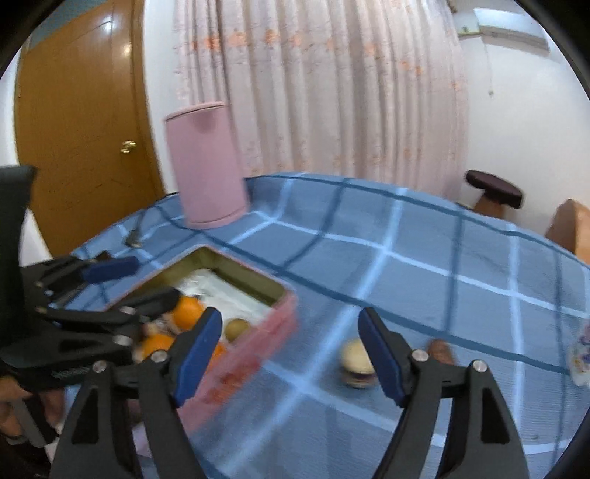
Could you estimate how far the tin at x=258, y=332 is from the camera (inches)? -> The depth is 6.2 in.
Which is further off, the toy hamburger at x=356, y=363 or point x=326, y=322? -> Looks like point x=326, y=322.
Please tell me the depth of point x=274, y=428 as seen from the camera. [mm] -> Maybe 129 mm.
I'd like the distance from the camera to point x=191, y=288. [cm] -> I'd say 26.2 cm.
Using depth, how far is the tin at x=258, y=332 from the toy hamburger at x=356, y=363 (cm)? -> I'd say 7.6 cm.
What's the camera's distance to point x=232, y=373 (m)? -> Its depth is about 0.145 m.
